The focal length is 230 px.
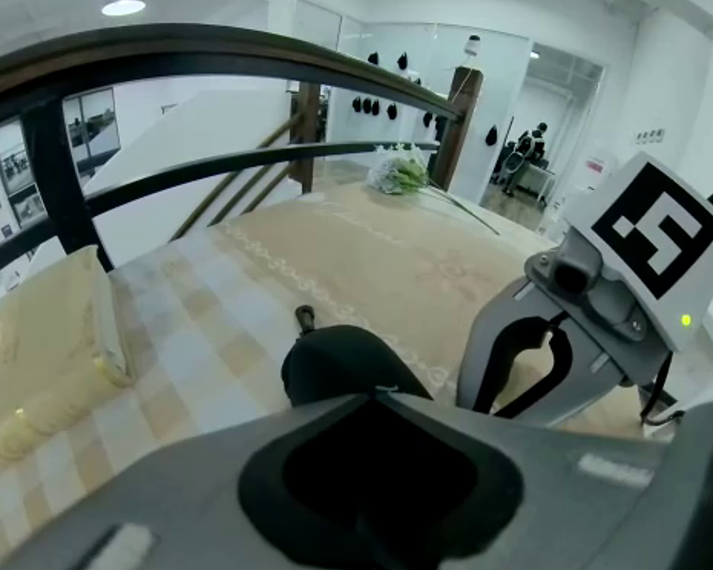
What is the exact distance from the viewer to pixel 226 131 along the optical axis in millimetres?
1462

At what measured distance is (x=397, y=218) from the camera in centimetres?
38.1

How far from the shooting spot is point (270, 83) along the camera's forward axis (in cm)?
223.6

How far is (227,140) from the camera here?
1518 mm

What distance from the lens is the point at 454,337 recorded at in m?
0.204

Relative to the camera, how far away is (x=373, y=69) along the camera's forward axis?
0.468 m

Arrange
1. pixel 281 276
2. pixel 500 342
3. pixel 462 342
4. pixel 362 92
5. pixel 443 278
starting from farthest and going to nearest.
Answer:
pixel 362 92
pixel 443 278
pixel 281 276
pixel 462 342
pixel 500 342

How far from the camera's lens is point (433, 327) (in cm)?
21.1

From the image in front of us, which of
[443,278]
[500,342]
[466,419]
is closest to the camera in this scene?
[466,419]

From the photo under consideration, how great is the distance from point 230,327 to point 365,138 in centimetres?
406.5

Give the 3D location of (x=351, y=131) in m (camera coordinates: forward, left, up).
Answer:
(3.468, 0.103, 2.609)

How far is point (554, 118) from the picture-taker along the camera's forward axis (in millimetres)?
3061

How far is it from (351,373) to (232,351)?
0.344 feet

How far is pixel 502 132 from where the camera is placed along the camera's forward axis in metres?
2.330

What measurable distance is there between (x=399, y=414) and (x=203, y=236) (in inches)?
12.16

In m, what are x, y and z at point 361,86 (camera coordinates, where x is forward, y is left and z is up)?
(0.495, -0.006, 0.524)

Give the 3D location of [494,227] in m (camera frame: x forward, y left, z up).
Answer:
(0.425, -0.286, 0.120)

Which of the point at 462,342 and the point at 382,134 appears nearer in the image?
the point at 462,342

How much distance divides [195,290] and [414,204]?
404mm

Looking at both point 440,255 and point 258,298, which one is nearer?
point 258,298

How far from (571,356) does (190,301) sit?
29.6cm

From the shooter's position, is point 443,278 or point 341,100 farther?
point 341,100

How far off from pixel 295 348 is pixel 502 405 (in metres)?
0.166
